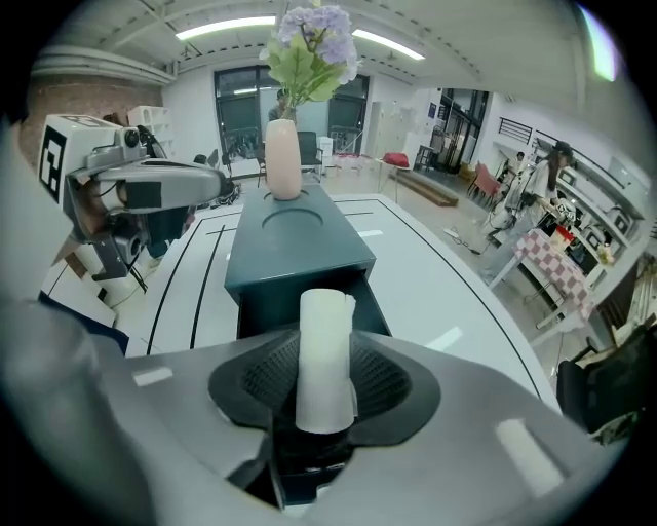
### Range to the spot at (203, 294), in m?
0.19 m

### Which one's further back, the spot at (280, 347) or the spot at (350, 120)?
The spot at (350, 120)

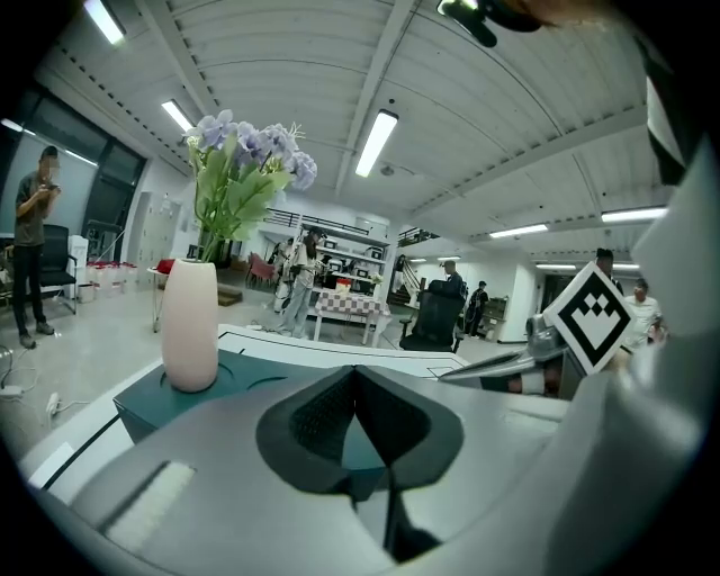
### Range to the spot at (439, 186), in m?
2.36 m

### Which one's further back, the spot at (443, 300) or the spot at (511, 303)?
The spot at (511, 303)

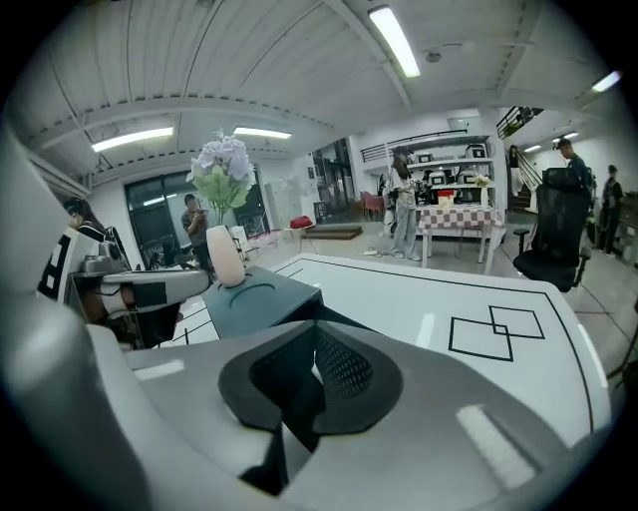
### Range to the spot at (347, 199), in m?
5.30 m

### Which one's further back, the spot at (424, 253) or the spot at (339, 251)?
The spot at (339, 251)

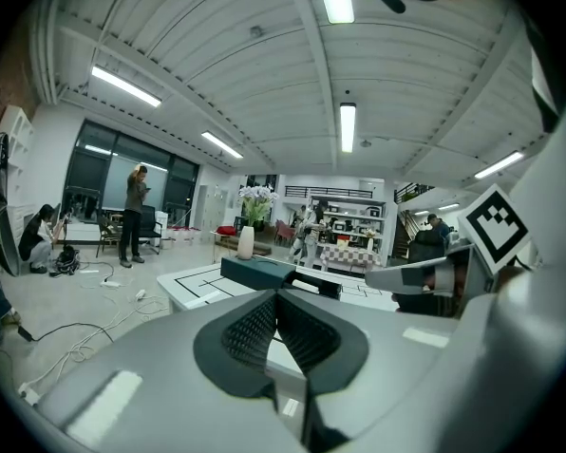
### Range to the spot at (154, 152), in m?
2.72 m

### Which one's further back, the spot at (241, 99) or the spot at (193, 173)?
The spot at (193, 173)

